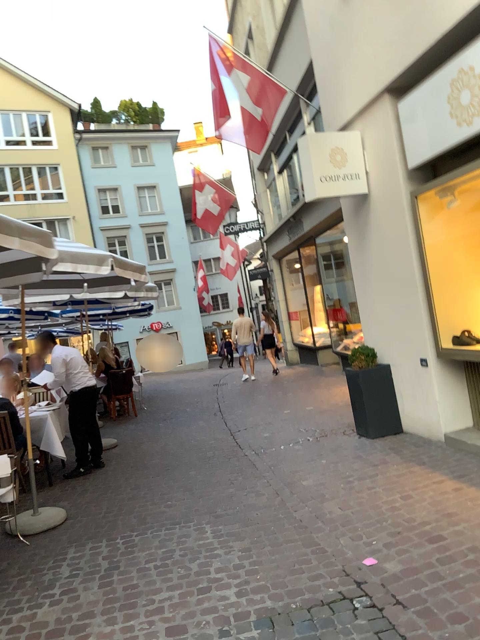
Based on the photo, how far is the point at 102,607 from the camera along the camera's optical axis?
9.24 feet

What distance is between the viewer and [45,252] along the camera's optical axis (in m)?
2.50

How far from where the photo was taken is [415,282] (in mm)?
4613

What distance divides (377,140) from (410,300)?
1.54 meters

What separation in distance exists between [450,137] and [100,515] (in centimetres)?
394

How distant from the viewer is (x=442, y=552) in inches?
112

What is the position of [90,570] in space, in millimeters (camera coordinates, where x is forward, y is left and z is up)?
(3289, 915, -1580)

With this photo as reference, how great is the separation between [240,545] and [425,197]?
10.5 ft

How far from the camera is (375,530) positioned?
3.27 m

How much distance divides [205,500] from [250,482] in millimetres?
457

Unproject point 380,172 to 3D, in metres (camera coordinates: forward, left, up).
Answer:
(5.00, -1.32, 1.31)

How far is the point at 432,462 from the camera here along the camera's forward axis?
4.27 meters

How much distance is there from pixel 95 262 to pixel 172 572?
2.09 metres

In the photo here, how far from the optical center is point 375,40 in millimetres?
4758

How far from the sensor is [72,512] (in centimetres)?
444

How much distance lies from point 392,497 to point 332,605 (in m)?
1.32

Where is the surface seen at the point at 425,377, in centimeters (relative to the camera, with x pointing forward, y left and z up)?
(470, -164, -57)

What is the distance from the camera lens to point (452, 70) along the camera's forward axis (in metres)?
3.81
